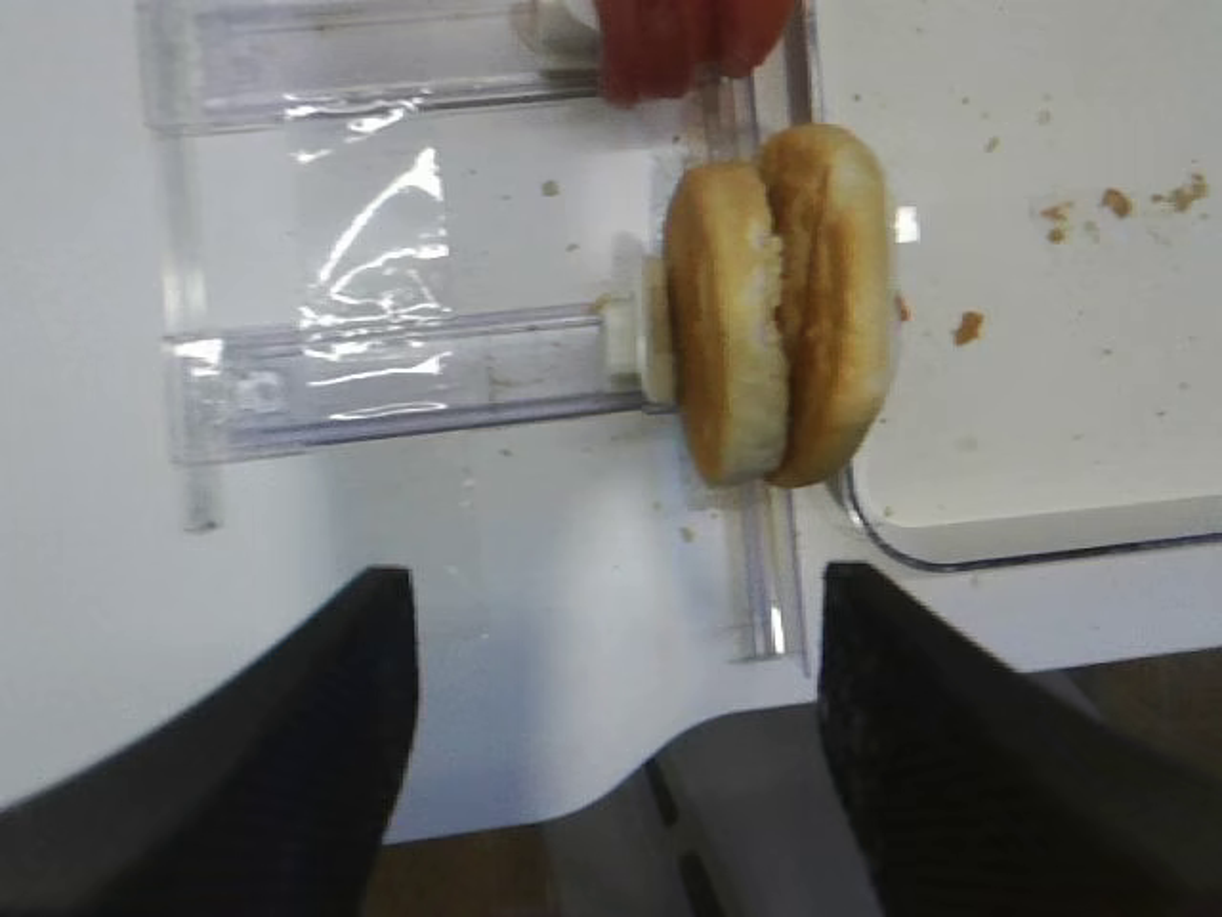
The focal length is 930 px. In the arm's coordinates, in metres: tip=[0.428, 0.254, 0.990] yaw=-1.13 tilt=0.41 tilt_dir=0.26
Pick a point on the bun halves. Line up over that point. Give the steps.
Bun halves: at (781, 304)
Spot straight below the gripper: (567, 517)
Gap right in the image ≈ 0.048 m
Gap up in the image ≈ 0.056 m
Image right, in the arm's axes = (cos(yaw), sin(yaw)) = (cos(-1.13), sin(-1.13)) = (0.427, -0.904)
Image up, in the arm's axes = (-sin(yaw), cos(yaw)) = (0.904, 0.427)
Move = gap right × image right + gap up × image up = 0.048 × (0.427, -0.904) + 0.056 × (0.904, 0.427) = (0.071, -0.019) m
Goal = tip + move = (0.428, 0.254) + (0.071, -0.019) = (0.499, 0.235) m
Length of the move = √(0.071² + (-0.019)²) = 0.073 m
Lined up to begin with (within 0.02 m)? 0.073 ≥ 0.02, so no
